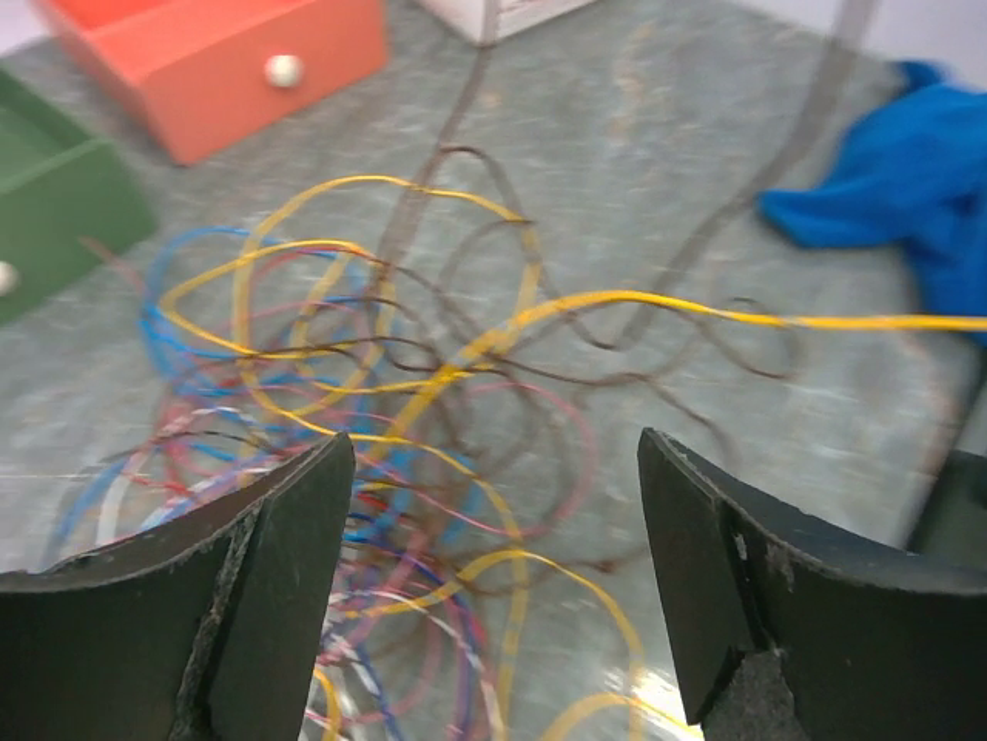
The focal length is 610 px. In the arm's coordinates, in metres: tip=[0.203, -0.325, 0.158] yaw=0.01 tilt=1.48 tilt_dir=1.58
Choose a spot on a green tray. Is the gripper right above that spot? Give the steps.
Green tray: pixel (67, 186)
Going straight down, the gripper lands at: (498, 598)
Gap right in the picture: about -0.233 m
Gap up in the picture: about 0.195 m
Picture right, in the arm's axes = (cos(yaw), sin(yaw)) = (cos(0.01), sin(0.01)) = (1.000, 0.010)
Picture up, in the arm's axes = (-sin(yaw), cos(yaw)) = (-0.010, 1.000)
Move = gap right * picture right + gap up * picture up = -0.233 * (1.000, 0.010) + 0.195 * (-0.010, 1.000) = (-0.235, 0.193) m
New position = tip + move = (0.203, -0.325) + (-0.235, 0.193) = (-0.032, -0.132) m
Distance to move = sqrt((-0.235)^2 + 0.193^2) = 0.304 m
Lined up (within 0.02 m)? 0.304 >= 0.02, so no
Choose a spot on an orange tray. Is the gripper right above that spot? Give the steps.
Orange tray: pixel (182, 62)
Going straight down, the gripper lands at: (498, 598)
Gap right in the picture: about -0.196 m
Gap up in the picture: about 0.297 m
Picture right, in the arm's axes = (cos(yaw), sin(yaw)) = (cos(0.01), sin(0.01)) = (1.000, 0.010)
Picture up, in the arm's axes = (-sin(yaw), cos(yaw)) = (-0.010, 1.000)
Move = gap right * picture right + gap up * picture up = -0.196 * (1.000, 0.010) + 0.297 * (-0.010, 1.000) = (-0.199, 0.295) m
New position = tip + move = (0.203, -0.325) + (-0.199, 0.295) = (0.004, -0.030) m
Distance to move = sqrt((-0.199)^2 + 0.295^2) = 0.356 m
Lined up (within 0.02 m)? 0.356 >= 0.02, so no
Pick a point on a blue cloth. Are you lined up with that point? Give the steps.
Blue cloth: pixel (906, 184)
Going straight down, the gripper lands at: (498, 598)
Gap right in the picture: about 0.253 m
Gap up in the picture: about 0.240 m
Picture right, in the arm's axes = (cos(yaw), sin(yaw)) = (cos(0.01), sin(0.01)) = (1.000, 0.010)
Picture up, in the arm's axes = (-sin(yaw), cos(yaw)) = (-0.010, 1.000)
Move = gap right * picture right + gap up * picture up = 0.253 * (1.000, 0.010) + 0.240 * (-0.010, 1.000) = (0.251, 0.243) m
New position = tip + move = (0.203, -0.325) + (0.251, 0.243) = (0.454, -0.082) m
Distance to move = sqrt(0.251^2 + 0.243^2) = 0.349 m
Lined up (within 0.02 m)? 0.349 >= 0.02, so no
